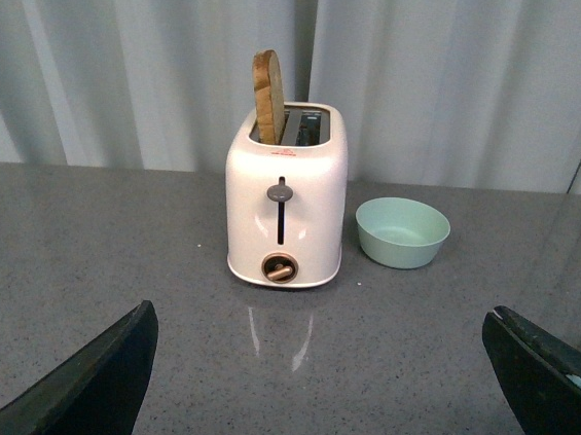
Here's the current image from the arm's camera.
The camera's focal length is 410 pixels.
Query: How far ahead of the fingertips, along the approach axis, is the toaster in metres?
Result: 0.272
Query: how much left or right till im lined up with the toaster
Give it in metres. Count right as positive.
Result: -0.003
